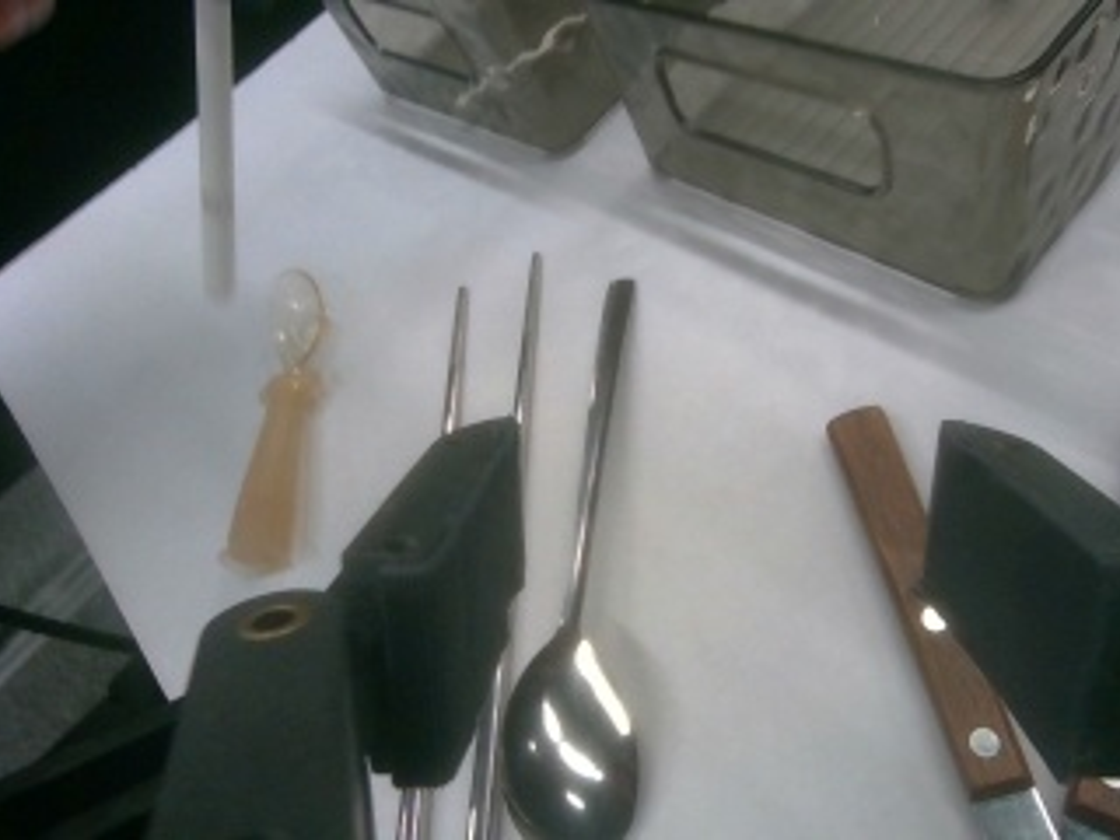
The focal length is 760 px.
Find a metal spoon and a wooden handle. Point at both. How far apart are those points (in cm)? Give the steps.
Metal spoon: pixel (568, 726), depth ≈ 18.3 cm
Wooden handle: pixel (995, 775), depth ≈ 15.3 cm
Difference in the image plane ≈ 9.0 cm
Depth difference = 18.3 - 15.3 = 3.0 cm
Distance = sqrt(difference in the image plane^2 + depth difference^2) = sqrt(9.0^2 + 3.0^2) = 9.5 cm
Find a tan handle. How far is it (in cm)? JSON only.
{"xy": [264, 526], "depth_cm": 25.1}
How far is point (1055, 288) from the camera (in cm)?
21.9
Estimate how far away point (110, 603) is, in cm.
114.7
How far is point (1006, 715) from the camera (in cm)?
15.8
